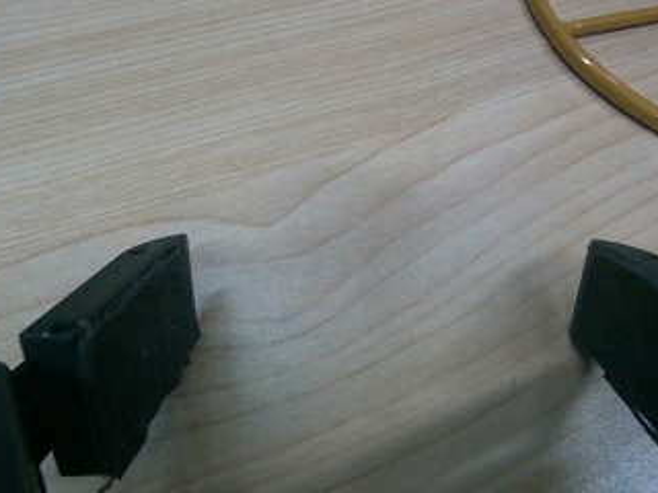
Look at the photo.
Q1. The point at <473, 124> vs the point at <214, 344>: is the first one nearer the camera?
A: Yes
B: No
A1. B

Q2. The point at <420, 323> vs the point at <124, 255>: is the first one nearer the camera?
A: Yes
B: No
A2. B

Q3. 6 cm — is the point at <527, 319> closer than that to the camera?
A: Yes
B: No
A3. B

Q4. What's the 3D distance the point at <420, 323> to the point at <301, 434>?
A: 3.6 cm
B: 5.6 cm
C: 2.4 cm
A4. A

Q5. The point at <465, 376> is less than 22 cm from camera, true?
A: No
B: Yes
A5. B

Q6. Guess how far the point at <301, 434> is from the lens.
A: 16.3 cm
B: 5.6 cm
C: 9.5 cm
A6. C

